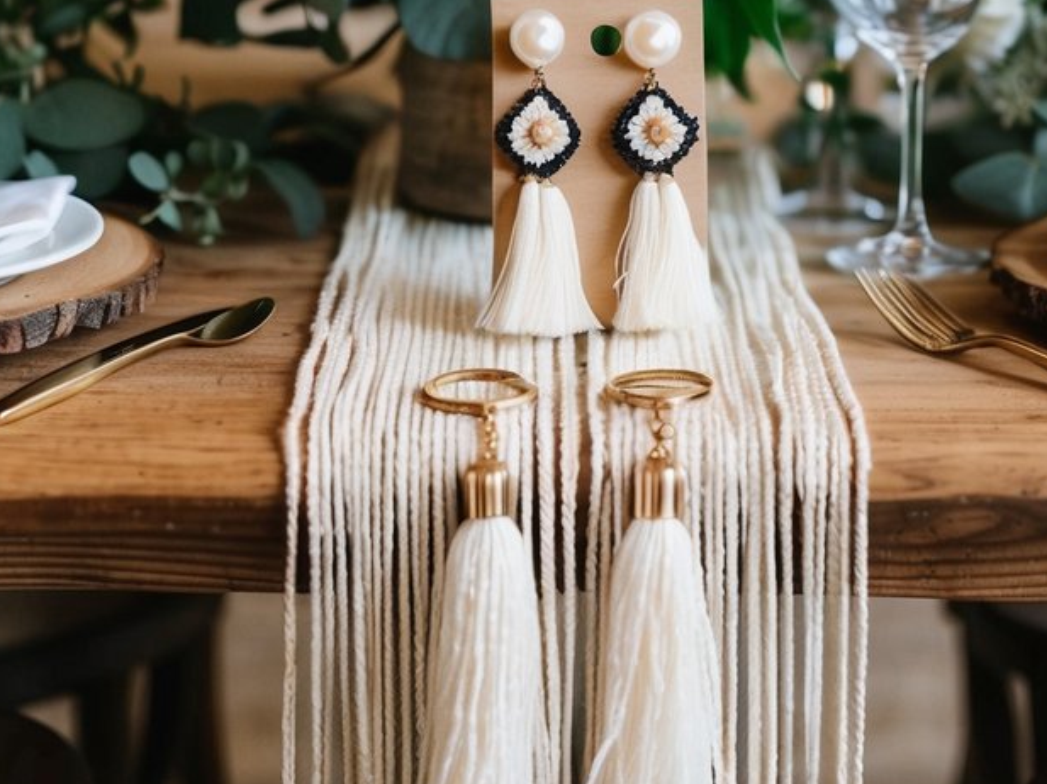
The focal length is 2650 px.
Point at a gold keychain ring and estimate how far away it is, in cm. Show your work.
Pixel: (469, 404)
Endpoints: (418, 396), (535, 391)
Size in pixels = sqrt((535 - 418)^2 + (396 - 391)^2) = 117 px
Actual size: about 4.3 cm
Distance from the camera = focal length * actual size / size in pixels = 2650 * 4.3 / 117 = 97.4 cm
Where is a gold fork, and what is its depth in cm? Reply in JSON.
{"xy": [963, 336], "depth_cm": 104.2}
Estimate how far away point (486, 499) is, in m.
0.924
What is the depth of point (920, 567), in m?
0.941
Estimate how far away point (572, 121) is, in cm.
104.0
